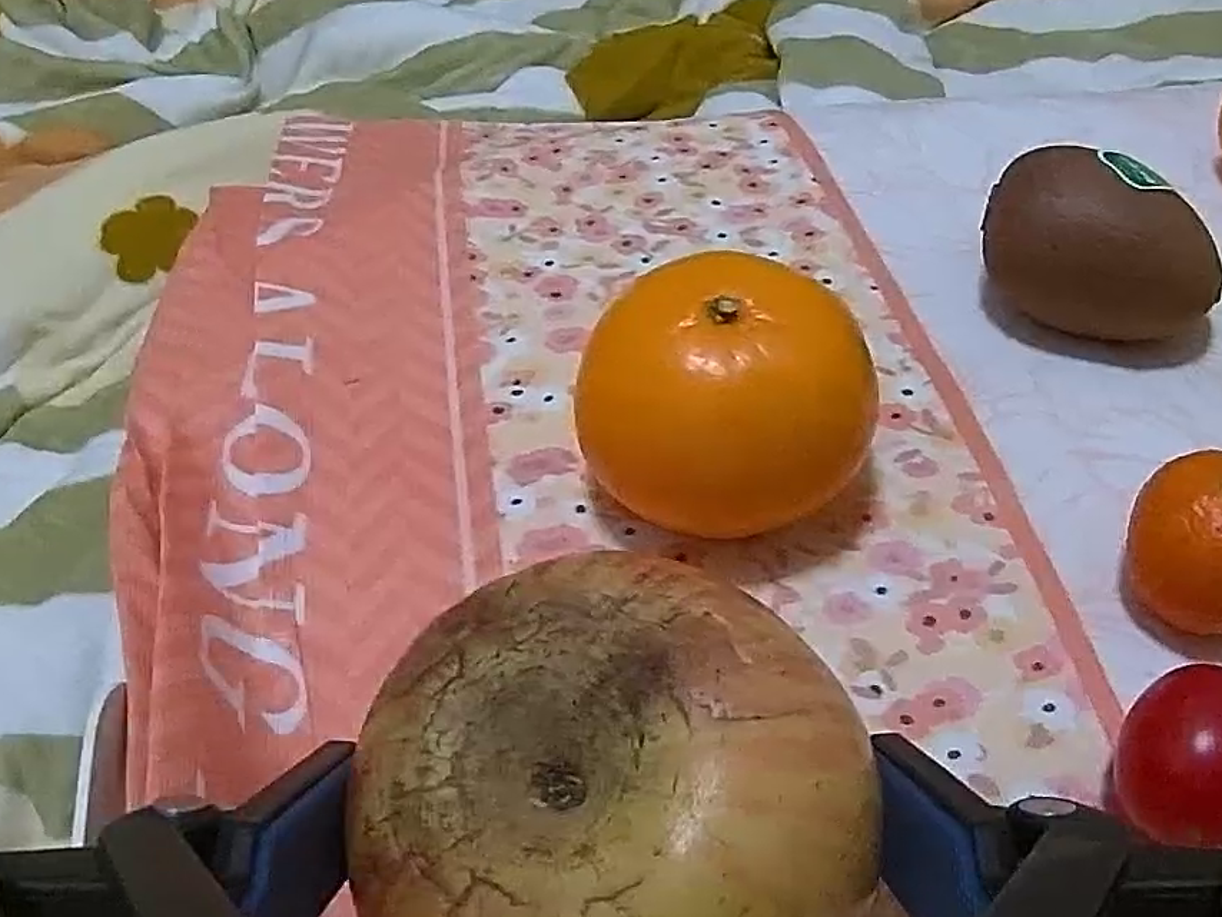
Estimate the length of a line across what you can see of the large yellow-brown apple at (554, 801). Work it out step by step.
True size ≈ 6.4 cm
Edge pixels: (352, 795), (880, 812)
Size in the image = sqrt((880 - 352)^2 + (812 - 795)^2) = 528 px
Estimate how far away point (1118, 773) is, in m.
0.159
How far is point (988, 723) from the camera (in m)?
0.183
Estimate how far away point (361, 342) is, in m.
0.258
